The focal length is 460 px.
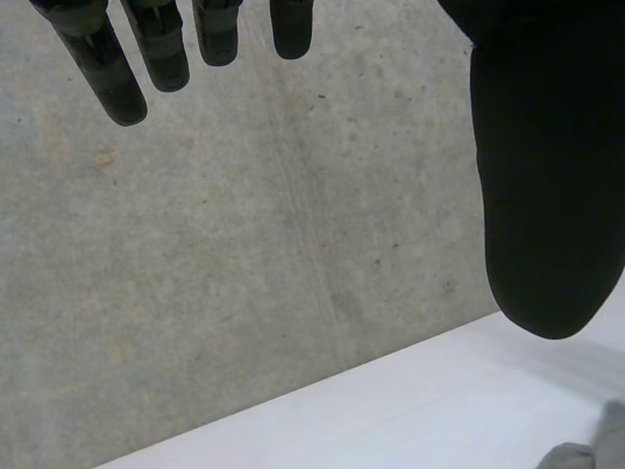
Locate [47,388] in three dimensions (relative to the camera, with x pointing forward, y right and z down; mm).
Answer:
(617, -362, 210)

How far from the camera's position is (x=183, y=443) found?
2.086ft

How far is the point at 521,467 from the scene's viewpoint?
42.0 centimetres

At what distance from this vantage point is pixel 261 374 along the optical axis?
27.43 inches

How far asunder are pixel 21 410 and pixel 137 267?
243 millimetres

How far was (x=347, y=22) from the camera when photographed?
2.295 ft

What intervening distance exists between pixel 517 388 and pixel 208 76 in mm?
579

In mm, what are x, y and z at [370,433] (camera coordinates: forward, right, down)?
(540, 69, 236)

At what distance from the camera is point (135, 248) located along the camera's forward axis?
2.090 feet

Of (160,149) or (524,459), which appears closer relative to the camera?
(524,459)

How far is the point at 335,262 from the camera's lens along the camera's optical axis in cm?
71.9

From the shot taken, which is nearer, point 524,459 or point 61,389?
point 524,459

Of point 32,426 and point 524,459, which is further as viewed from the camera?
point 32,426

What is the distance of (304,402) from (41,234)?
0.430 meters

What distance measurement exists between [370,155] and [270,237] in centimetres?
20.6

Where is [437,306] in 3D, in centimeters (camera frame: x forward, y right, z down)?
(77.2, 21.0, 12.2)

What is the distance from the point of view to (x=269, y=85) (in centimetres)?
67.4

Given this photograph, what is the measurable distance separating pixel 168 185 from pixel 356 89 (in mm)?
322

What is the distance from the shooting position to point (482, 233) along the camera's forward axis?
2.596 feet

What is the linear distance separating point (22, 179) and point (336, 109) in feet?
1.474

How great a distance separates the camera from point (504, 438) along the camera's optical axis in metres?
0.466
